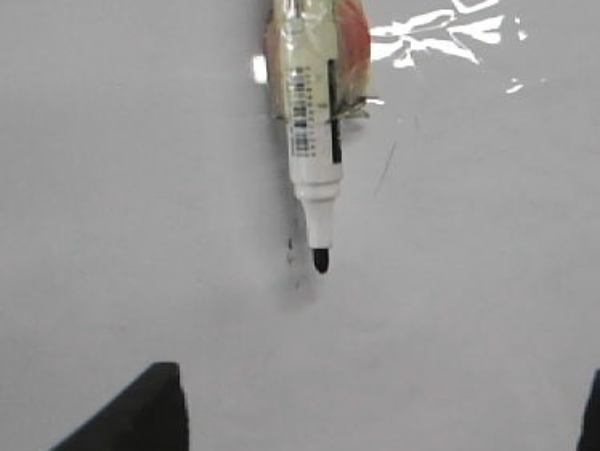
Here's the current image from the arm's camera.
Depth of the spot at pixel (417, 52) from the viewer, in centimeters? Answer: about 23.4 centimeters
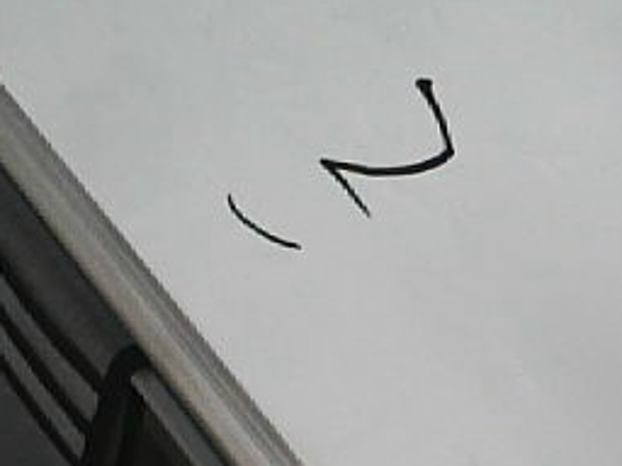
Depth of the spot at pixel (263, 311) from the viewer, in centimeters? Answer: about 37.9 centimeters
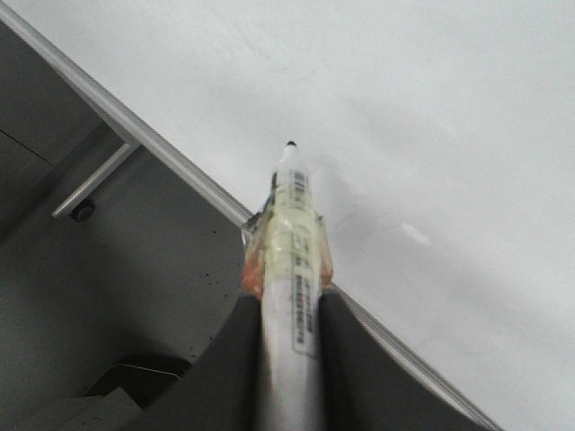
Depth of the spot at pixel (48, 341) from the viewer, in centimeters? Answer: about 114.0 centimeters
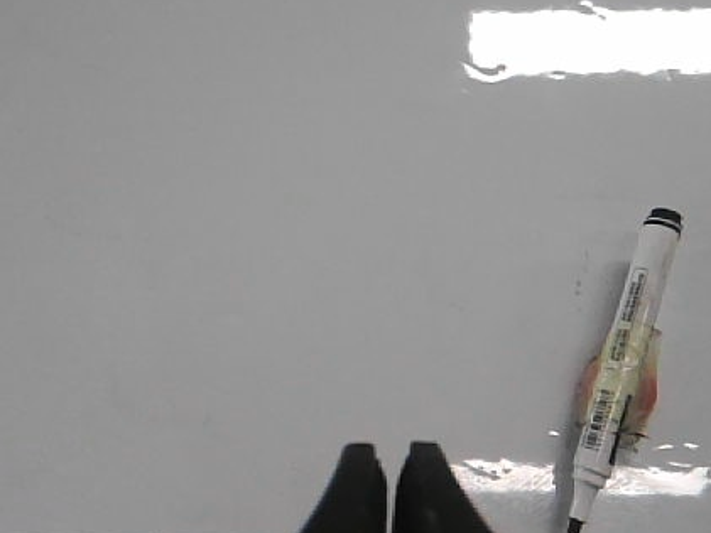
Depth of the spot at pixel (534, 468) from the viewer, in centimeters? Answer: about 33.5 centimeters
